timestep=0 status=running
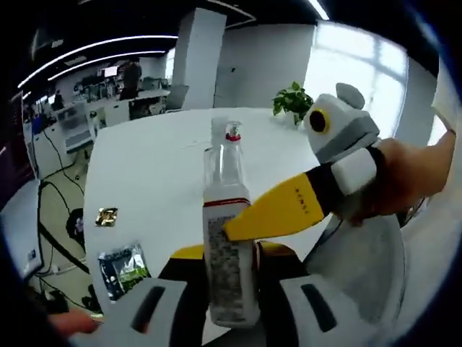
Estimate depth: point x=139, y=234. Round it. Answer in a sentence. The distance from the camera to point x=139, y=234 comes out to 27 cm.
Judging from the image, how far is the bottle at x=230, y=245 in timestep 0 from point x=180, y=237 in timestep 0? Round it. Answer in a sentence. The distance from the bottle at x=230, y=245 in timestep 0 to point x=180, y=237 in timestep 0 is 26 cm.
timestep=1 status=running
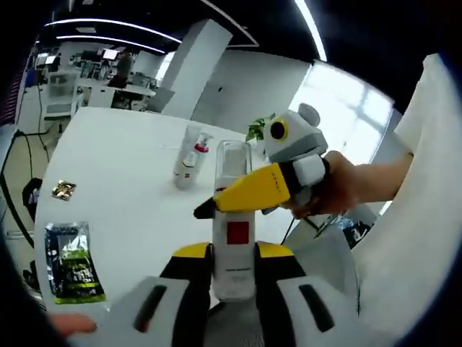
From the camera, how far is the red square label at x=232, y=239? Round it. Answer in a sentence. The distance from the camera to the red square label at x=232, y=239 is 10 cm.
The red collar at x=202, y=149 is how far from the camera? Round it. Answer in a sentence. The range from the camera to the red collar at x=202, y=149 is 43 cm.
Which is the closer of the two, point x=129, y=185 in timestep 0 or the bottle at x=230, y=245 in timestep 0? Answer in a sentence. Between point x=129, y=185 in timestep 0 and the bottle at x=230, y=245 in timestep 0, the one more in the foreground is the bottle at x=230, y=245 in timestep 0.
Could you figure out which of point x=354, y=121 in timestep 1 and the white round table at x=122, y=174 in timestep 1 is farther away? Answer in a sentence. Comparing the white round table at x=122, y=174 in timestep 1 and point x=354, y=121 in timestep 1, the more distant object is point x=354, y=121 in timestep 1.
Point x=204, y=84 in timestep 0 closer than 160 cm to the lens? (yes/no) no
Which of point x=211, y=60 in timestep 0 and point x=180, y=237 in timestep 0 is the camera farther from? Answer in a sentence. For point x=211, y=60 in timestep 0 versus point x=180, y=237 in timestep 0, the deeper object is point x=211, y=60 in timestep 0.
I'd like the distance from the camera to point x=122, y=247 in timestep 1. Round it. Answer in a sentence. From the lens, point x=122, y=247 in timestep 1 is about 20 cm away.
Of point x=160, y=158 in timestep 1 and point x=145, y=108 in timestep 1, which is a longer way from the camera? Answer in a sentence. Comparing how far point x=160, y=158 in timestep 1 and point x=145, y=108 in timestep 1 are from the camera, the farther is point x=145, y=108 in timestep 1.
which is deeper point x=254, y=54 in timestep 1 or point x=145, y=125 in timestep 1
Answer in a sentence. Out of point x=254, y=54 in timestep 1 and point x=145, y=125 in timestep 1, the one further from the camera is point x=254, y=54 in timestep 1.
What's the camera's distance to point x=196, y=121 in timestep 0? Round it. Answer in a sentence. Looking through the camera, point x=196, y=121 in timestep 0 is about 90 cm away.
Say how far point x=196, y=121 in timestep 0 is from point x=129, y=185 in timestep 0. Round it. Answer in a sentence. Measured in 3D, the distance from point x=196, y=121 in timestep 0 to point x=129, y=185 in timestep 0 is 64 cm.
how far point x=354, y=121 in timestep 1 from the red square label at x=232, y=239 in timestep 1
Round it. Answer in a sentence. The straight-line distance between point x=354, y=121 in timestep 1 and the red square label at x=232, y=239 in timestep 1 is 275 cm.
